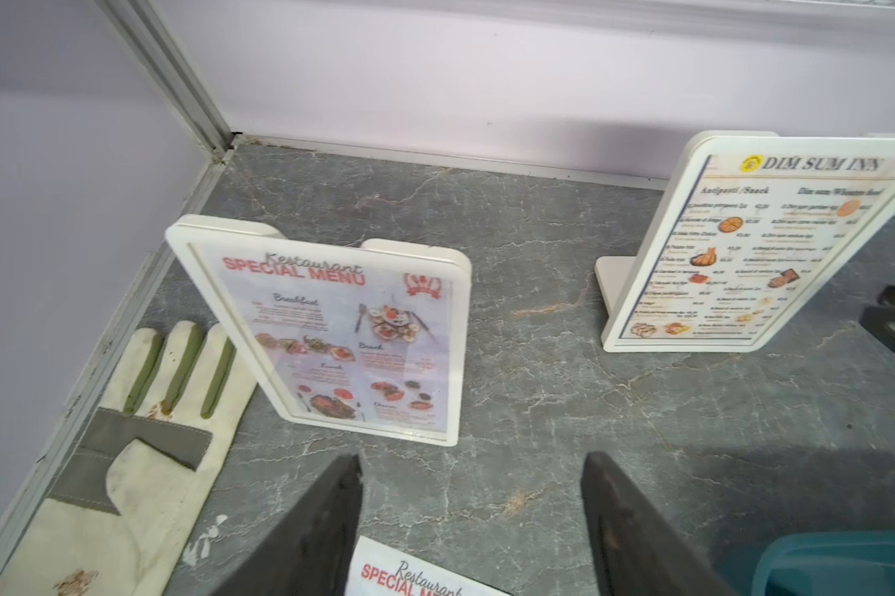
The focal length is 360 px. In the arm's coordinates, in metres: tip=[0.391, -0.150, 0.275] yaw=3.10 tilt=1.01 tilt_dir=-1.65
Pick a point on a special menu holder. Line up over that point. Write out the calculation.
Special menu holder: at (329, 333)
Spot straight below the gripper: (450, 495)
Offset right in the image ≈ -0.083 m
Offset up in the image ≈ 0.085 m
Image right, in the arm's axes = (cos(yaw), sin(yaw)) = (cos(3.10), sin(3.10)) = (-0.999, 0.042)
Image up, in the arm's axes = (-sin(yaw), cos(yaw)) = (-0.042, -0.999)
Move = offset right × image right + offset up × image up = -0.083 × (-0.999, 0.042) + 0.085 × (-0.042, -0.999) = (0.079, -0.088) m
Goal = tip + move = (0.391, -0.150) + (0.079, -0.088) = (0.470, -0.238) m
Length of the move = √(0.079² + (-0.088)²) = 0.118 m
Lined up already (within 0.02 m)? 0.118 ≥ 0.02, so no
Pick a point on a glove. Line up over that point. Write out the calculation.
Glove: at (131, 456)
Spot straight below the gripper: (450, 495)
Offset right in the image ≈ -0.289 m
Offset up in the image ≈ 0.030 m
Image right, in the arm's axes = (cos(yaw), sin(yaw)) = (cos(3.10), sin(3.10)) = (-0.999, 0.042)
Image up, in the arm's axes = (-sin(yaw), cos(yaw)) = (-0.042, -0.999)
Move = offset right × image right + offset up × image up = -0.289 × (-0.999, 0.042) + 0.030 × (-0.042, -0.999) = (0.287, -0.042) m
Goal = tip + move = (0.391, -0.150) + (0.287, -0.042) = (0.678, -0.192) m
Length of the move = √(0.287² + (-0.042)²) = 0.290 m
Lined up already (within 0.02 m)? 0.290 ≥ 0.02, so no
